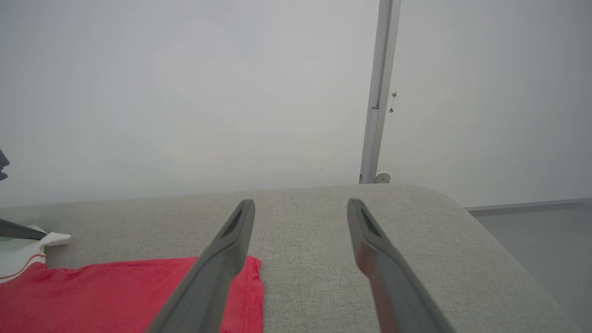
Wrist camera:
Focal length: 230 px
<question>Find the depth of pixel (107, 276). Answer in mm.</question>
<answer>254 mm.</answer>
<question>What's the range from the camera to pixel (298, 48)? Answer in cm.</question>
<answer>45.0 cm.</answer>
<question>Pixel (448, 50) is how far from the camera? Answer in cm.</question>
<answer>52.4 cm.</answer>
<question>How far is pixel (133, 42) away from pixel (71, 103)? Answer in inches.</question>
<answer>7.7 in.</answer>
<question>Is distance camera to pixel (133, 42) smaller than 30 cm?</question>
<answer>No.</answer>
